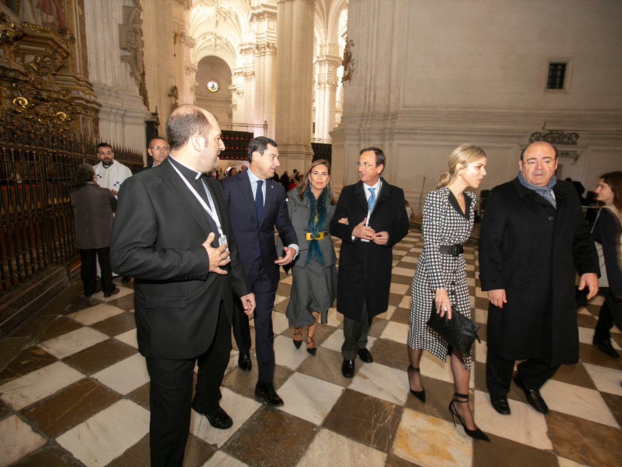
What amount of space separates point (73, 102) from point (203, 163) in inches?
313

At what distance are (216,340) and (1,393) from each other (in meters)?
1.94

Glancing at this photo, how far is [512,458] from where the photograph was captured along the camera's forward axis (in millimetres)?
1926

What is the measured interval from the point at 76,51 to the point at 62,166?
5.00 meters

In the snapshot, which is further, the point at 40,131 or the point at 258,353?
the point at 40,131

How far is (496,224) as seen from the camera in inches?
87.7

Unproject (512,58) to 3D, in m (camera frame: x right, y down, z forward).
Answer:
(6.99, -6.06, 10.86)

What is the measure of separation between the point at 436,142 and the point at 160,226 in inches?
463

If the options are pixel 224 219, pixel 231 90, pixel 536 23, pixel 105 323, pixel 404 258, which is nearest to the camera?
pixel 224 219

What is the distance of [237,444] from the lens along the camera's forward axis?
6.58 ft

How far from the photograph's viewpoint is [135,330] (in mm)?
3480

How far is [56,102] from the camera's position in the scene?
6.91 metres

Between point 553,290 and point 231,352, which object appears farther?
point 231,352

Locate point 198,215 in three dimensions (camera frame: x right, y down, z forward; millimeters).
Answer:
(-517, -81, 1476)

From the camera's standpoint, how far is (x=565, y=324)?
2.16m

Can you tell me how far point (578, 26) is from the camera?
1048cm

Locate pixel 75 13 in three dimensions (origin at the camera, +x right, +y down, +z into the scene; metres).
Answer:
(-5.69, -5.32, 7.81)

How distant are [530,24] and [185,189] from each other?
1400 cm

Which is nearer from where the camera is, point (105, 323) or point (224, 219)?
point (224, 219)

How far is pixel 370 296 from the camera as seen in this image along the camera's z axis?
8.77 feet

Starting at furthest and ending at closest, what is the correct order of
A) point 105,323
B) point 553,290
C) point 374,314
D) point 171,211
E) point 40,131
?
point 40,131, point 105,323, point 374,314, point 553,290, point 171,211

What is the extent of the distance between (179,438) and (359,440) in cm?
113

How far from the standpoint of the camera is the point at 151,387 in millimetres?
1530
